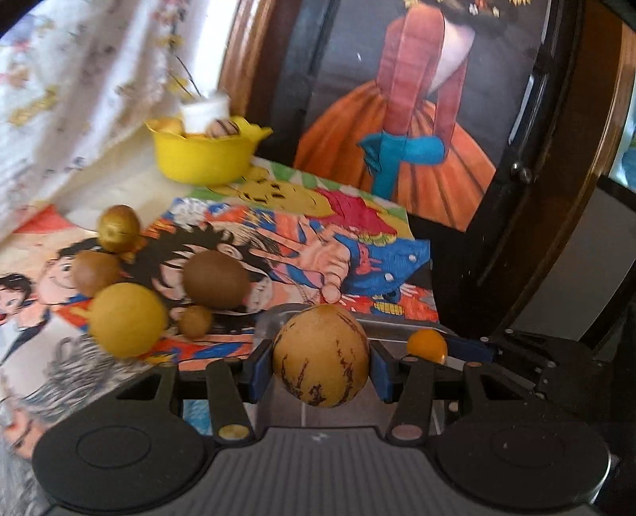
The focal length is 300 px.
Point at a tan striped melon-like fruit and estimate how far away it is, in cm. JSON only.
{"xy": [321, 348], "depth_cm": 12.1}
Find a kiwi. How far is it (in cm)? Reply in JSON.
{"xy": [94, 271], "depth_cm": 19.7}
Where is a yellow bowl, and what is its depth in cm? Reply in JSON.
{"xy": [206, 162], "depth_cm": 39.7}
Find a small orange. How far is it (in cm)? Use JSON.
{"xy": [427, 344], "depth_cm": 21.3}
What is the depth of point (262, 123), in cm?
72.3
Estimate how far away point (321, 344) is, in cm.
12.2
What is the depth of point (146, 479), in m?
0.038
